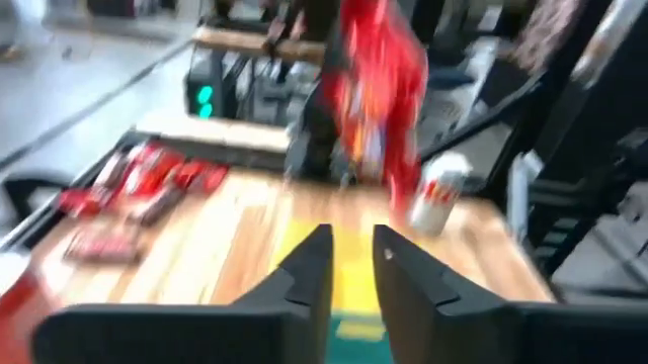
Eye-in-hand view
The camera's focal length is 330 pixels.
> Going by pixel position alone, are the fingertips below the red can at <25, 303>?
No.
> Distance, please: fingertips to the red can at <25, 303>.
Around 12.0 inches.
